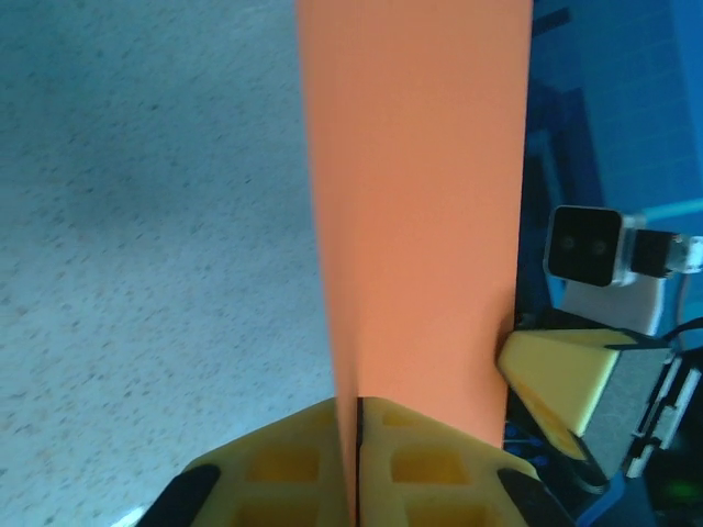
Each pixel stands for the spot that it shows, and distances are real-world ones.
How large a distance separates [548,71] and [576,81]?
4.0cm

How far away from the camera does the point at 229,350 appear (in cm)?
34.4

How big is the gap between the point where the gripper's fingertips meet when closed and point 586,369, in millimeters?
106

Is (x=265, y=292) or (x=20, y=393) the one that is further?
(x=265, y=292)

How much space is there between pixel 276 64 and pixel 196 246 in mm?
256

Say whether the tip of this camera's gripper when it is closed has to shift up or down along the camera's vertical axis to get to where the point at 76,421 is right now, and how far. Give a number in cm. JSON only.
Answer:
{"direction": "down", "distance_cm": 5.5}

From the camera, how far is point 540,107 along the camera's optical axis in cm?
62.0

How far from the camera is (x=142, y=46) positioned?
32.3 cm

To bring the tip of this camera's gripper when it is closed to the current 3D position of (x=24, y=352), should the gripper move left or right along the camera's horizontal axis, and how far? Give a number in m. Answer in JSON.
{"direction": "left", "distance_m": 0.173}

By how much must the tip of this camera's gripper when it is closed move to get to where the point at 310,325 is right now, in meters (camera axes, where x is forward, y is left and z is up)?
(0.351, 0.044, -0.031)

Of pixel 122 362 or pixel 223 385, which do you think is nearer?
pixel 122 362

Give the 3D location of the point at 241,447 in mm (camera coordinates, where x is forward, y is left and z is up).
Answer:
(68, 18, -30)

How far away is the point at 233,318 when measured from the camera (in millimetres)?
353

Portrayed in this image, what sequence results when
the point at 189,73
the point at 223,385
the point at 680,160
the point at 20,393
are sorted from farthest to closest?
the point at 680,160 → the point at 189,73 → the point at 223,385 → the point at 20,393

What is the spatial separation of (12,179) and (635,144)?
67.8cm

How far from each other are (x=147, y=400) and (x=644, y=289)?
0.968 ft

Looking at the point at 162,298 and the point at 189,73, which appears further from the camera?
the point at 189,73

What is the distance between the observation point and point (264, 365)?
376 mm

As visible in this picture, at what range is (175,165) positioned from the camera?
330mm

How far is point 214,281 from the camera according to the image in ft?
1.130

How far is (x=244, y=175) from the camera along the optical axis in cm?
39.8

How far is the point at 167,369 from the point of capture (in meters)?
0.293

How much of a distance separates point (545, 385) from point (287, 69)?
1.494 ft

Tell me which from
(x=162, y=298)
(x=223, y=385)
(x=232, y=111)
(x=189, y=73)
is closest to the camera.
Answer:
(x=162, y=298)

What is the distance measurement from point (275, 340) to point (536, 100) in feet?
1.683

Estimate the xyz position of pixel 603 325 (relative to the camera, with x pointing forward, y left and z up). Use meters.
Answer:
(0.216, -0.128, -0.032)

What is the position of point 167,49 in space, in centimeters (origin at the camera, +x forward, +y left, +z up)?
(34.3, 14.9, 17.3)
